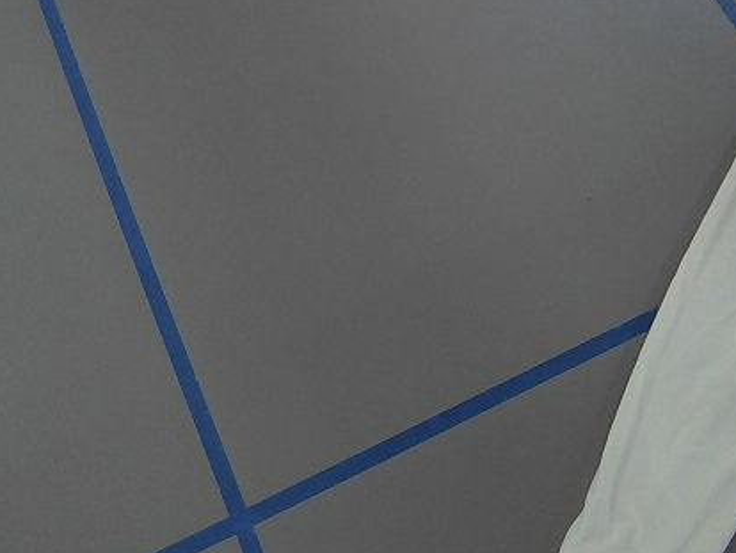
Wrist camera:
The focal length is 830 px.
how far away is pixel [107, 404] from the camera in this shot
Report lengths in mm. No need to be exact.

roughly 493 mm

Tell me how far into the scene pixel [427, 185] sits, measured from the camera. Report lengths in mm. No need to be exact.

roughly 504 mm

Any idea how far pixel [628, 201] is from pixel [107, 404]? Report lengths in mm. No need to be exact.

roughly 328 mm

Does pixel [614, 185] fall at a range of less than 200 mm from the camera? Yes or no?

no

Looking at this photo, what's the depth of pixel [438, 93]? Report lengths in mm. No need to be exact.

roughly 518 mm

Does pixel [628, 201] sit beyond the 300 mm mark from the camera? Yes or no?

yes

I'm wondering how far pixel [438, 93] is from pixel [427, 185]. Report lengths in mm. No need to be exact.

roughly 63 mm

